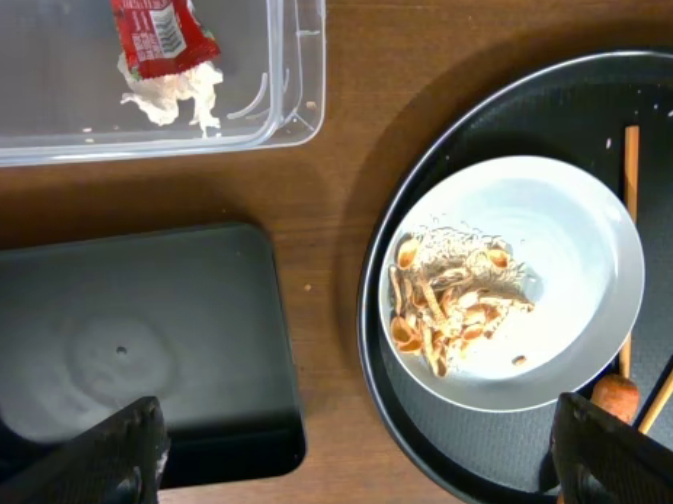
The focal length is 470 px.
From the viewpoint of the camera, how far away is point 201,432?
0.375 metres

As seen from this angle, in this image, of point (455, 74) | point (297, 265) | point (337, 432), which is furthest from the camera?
point (337, 432)

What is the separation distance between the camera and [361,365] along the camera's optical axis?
360 millimetres

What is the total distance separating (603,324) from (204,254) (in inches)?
11.66

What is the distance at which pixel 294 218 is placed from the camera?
0.337m

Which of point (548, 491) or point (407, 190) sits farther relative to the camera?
point (548, 491)

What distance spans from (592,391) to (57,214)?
1.374ft

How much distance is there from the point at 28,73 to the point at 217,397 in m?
0.259

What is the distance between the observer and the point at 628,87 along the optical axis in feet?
1.002

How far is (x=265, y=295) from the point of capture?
0.348m

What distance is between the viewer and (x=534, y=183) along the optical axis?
1.031ft

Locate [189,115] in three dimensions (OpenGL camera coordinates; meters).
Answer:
(-0.097, 0.091, -0.319)

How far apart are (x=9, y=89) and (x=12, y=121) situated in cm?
2.0

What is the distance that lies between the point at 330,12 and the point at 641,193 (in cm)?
24.9

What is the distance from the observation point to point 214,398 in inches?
14.50

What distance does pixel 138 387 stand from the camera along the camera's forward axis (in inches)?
14.48

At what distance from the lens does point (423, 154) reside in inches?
12.19

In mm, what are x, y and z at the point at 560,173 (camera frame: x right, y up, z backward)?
(149, 52, -305)

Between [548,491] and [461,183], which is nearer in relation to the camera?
[461,183]

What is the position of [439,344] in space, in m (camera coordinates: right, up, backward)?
(0.074, -0.067, -0.335)

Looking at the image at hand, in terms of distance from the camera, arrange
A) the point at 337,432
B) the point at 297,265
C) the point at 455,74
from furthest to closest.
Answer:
the point at 337,432, the point at 297,265, the point at 455,74

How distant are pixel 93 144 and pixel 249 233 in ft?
0.389
